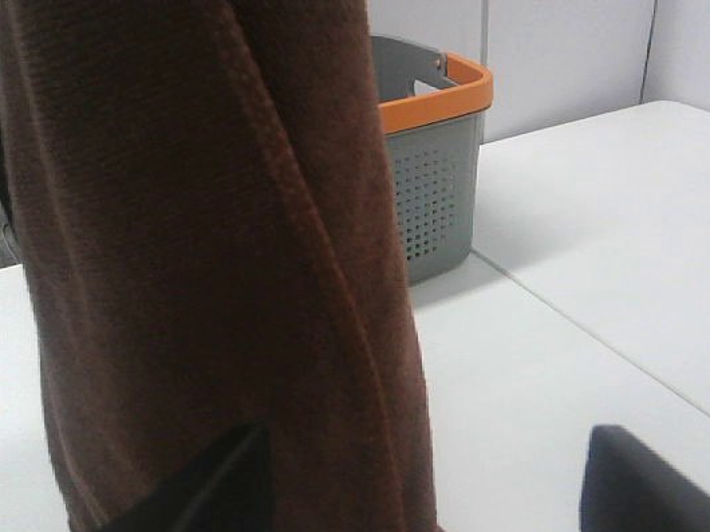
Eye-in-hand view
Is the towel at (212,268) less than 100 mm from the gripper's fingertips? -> yes
